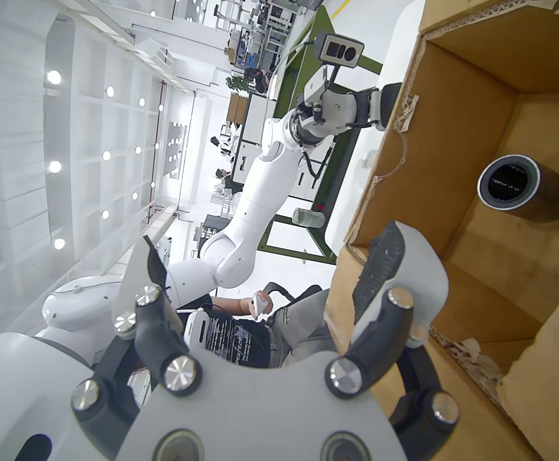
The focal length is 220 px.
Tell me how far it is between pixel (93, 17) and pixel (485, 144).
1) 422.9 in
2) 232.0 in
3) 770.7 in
2)

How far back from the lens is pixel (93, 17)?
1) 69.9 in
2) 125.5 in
2)

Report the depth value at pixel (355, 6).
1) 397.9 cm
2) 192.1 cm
2)

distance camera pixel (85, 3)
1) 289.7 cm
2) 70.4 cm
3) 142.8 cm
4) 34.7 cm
1)

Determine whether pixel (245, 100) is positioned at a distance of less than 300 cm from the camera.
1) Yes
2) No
1)

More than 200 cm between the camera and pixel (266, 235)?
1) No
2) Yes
1)

